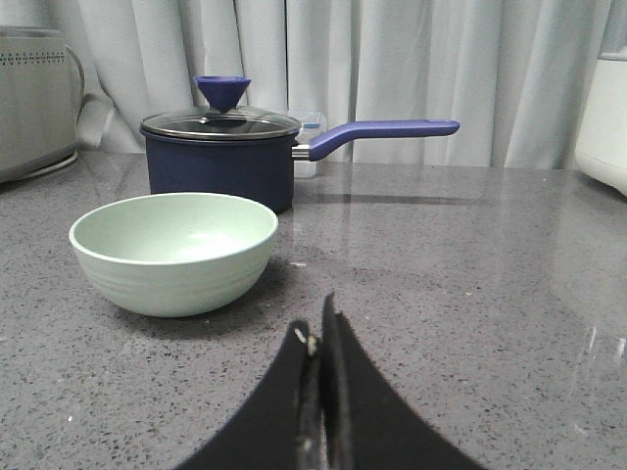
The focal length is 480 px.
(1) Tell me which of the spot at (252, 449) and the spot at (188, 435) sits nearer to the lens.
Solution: The spot at (252, 449).
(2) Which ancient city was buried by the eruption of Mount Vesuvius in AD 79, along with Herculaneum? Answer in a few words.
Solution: Pompeii
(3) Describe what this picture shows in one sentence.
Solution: A robot or hand-held gripper points toward a speckled countertop holding a pale green bowl and a dark blue lidded pot with a long handle, with white curtain-like folds behind them.
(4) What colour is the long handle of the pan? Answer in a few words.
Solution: Blue
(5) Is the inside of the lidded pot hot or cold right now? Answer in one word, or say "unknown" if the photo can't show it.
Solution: Unknown
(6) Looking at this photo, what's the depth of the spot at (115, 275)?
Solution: Depth: 27.6 cm.
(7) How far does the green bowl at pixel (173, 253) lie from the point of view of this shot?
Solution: Maybe 38.7 cm.
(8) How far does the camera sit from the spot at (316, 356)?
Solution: That's 9.4 cm.
